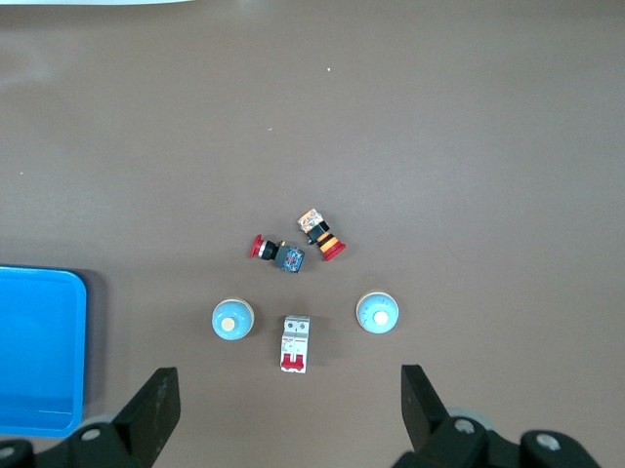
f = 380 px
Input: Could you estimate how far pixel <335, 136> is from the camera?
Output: 58.0 cm
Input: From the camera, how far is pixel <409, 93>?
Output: 57.3 cm
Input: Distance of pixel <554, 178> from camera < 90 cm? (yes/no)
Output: yes
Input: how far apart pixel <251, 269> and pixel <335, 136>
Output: 24.5 cm
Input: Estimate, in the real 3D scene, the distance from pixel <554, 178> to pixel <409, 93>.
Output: 25.6 cm
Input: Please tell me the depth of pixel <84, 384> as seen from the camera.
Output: 60.6 cm
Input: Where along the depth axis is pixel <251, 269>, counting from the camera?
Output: 59.3 cm
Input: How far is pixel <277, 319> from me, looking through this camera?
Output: 59.4 cm
